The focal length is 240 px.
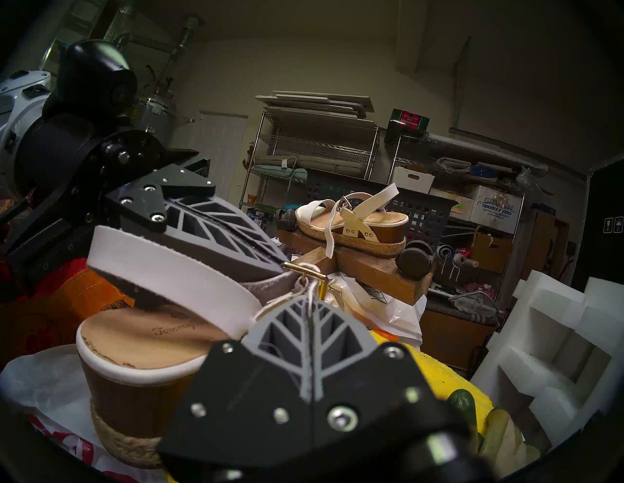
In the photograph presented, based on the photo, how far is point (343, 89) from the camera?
2531mm

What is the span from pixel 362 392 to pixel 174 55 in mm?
4254

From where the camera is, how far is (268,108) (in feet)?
7.868

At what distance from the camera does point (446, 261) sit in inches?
75.51

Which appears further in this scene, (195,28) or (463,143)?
(195,28)

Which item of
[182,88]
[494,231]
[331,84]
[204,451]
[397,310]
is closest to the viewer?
[204,451]

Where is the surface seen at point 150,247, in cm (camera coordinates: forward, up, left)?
(9.7, -0.5, 6.9)

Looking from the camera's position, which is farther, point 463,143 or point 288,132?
point 288,132

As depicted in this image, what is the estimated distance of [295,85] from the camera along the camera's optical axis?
2.696 meters

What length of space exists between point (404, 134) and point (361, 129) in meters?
0.414

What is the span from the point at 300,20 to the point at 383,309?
337.3 centimetres

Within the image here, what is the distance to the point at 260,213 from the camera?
256.7cm

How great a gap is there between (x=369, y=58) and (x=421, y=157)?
1.343 meters

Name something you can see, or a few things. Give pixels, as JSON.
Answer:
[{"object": "gold buckle", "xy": [306, 272]}]

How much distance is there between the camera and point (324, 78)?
259.3 cm

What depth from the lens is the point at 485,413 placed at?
0.177m

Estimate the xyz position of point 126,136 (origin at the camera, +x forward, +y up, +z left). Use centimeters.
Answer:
(12.8, 6.1, 11.2)

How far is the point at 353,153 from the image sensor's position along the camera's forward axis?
2.341 meters
